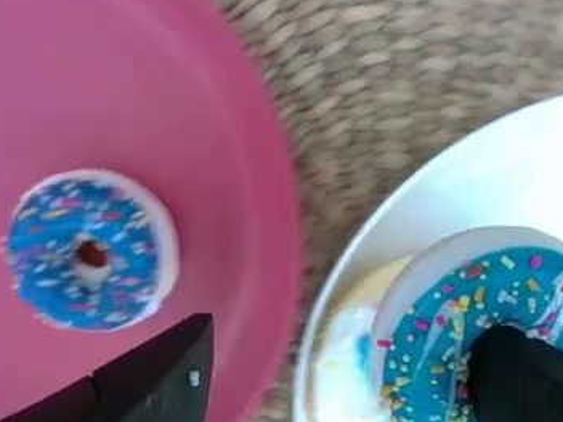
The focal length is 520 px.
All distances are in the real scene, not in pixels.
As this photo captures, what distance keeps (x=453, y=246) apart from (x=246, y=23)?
0.321 ft

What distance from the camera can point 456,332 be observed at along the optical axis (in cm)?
9.5

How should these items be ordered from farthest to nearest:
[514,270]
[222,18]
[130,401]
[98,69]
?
[98,69]
[222,18]
[514,270]
[130,401]

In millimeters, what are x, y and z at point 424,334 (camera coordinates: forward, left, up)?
(95, -27, -23)

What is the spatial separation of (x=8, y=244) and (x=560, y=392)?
14.2 centimetres

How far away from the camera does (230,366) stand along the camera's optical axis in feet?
0.524

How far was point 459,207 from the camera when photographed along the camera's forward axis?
0.501 feet

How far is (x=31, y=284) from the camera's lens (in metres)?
0.151

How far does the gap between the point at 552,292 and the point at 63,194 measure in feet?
0.408

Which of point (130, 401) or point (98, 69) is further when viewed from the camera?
point (98, 69)

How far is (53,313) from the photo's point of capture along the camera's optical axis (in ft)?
0.500

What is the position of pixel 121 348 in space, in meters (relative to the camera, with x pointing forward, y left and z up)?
(0.172, 0.054, -0.046)

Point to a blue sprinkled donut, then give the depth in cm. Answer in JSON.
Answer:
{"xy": [437, 347], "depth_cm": 9.5}

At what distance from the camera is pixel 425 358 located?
3.78 inches

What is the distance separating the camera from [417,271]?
0.098 metres

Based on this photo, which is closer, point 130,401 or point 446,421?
point 130,401

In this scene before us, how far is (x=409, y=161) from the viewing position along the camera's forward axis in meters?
0.170

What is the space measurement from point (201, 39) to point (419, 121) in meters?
0.072
